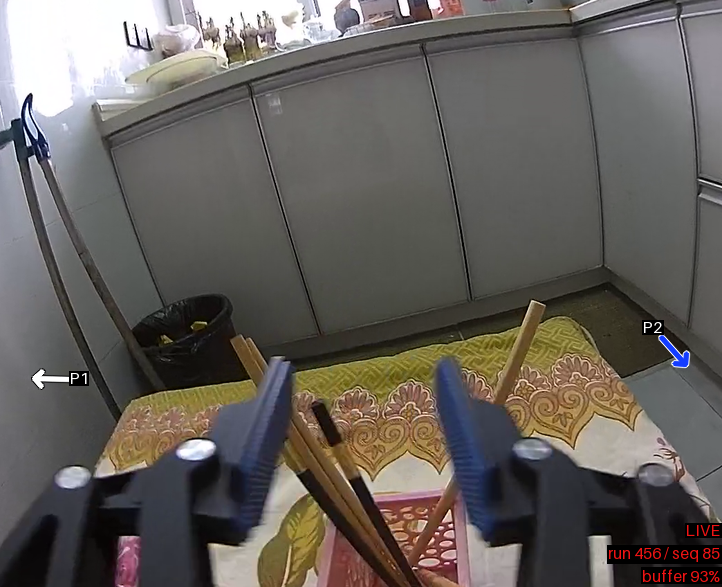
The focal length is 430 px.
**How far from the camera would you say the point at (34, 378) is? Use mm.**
557 mm.

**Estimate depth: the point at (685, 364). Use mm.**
734 mm.

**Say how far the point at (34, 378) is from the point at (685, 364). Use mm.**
1281 mm.

